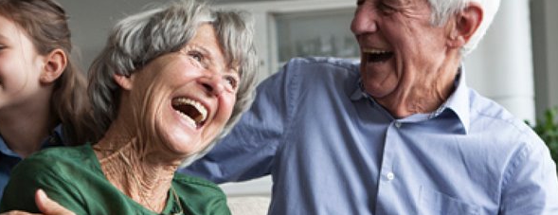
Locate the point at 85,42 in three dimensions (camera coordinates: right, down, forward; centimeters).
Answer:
(-128, -43, 726)

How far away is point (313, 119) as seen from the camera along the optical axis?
206 cm

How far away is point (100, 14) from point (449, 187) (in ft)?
18.3

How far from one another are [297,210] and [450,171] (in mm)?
279

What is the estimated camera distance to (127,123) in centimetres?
164

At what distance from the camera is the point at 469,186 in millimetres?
1966

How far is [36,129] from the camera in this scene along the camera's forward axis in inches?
84.2

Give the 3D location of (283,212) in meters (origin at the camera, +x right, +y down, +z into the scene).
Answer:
(0.01, 0.19, 2.02)

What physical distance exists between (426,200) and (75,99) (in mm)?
695

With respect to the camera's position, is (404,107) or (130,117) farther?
(404,107)

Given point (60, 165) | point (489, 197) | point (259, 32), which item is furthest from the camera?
point (259, 32)

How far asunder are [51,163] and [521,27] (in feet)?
16.6

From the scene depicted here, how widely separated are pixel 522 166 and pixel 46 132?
894 millimetres

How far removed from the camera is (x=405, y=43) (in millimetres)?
1994

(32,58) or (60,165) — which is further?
(32,58)

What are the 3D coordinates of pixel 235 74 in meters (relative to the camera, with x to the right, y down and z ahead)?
(-0.07, -0.05, 1.71)

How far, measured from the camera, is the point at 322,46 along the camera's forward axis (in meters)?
6.53

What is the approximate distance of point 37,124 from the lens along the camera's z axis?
2.15 metres

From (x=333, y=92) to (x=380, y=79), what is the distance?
109mm

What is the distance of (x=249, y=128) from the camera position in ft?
6.72

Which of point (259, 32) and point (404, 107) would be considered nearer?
point (404, 107)

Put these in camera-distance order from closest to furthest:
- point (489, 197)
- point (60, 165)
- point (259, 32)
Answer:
point (60, 165), point (489, 197), point (259, 32)

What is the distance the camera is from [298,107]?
82.1 inches
